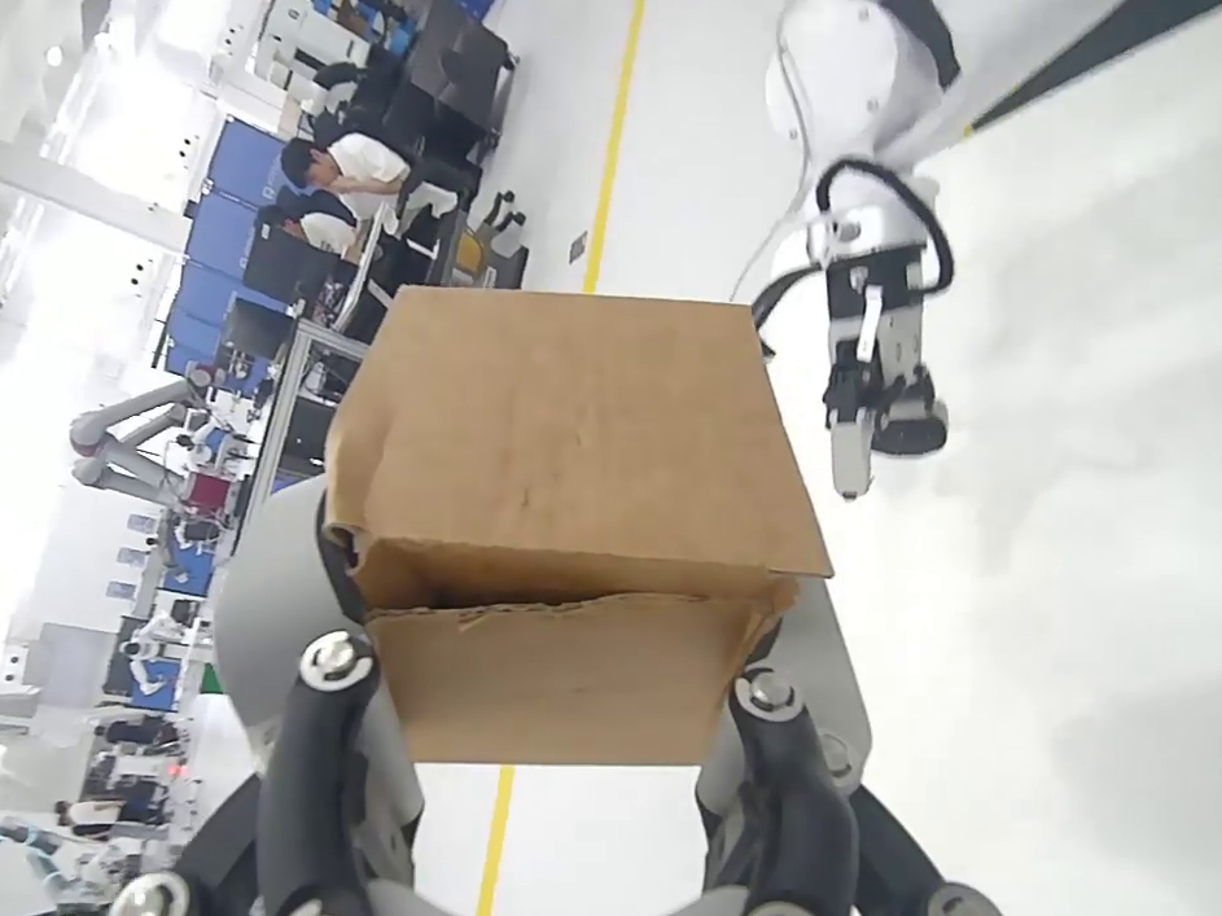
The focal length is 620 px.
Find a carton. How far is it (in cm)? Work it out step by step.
Location: (576, 492)
Opposite edges: (324, 524), (820, 533)
Span in pixels = √((820 − 324)² + (533 − 524)²) = 496 px
Physical span ≈ 8.0 cm
Distance = focal length × physical span ÷ span in pixels = 620 × 8.0 ÷ 496 = 10.0 cm
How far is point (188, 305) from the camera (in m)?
5.418
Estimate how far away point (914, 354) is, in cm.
38.7
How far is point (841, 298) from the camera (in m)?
0.378
